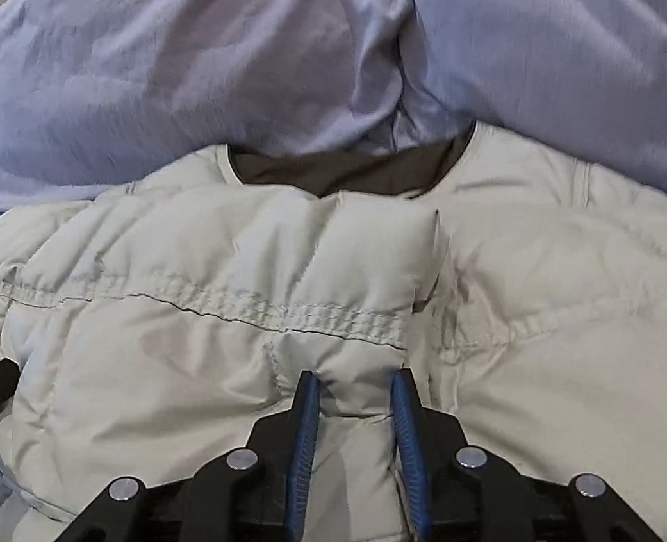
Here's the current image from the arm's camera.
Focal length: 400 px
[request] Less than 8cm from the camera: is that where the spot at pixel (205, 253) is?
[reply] nope
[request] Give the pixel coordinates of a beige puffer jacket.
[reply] (581, 355)
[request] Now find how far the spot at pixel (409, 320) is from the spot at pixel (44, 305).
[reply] 17.6cm
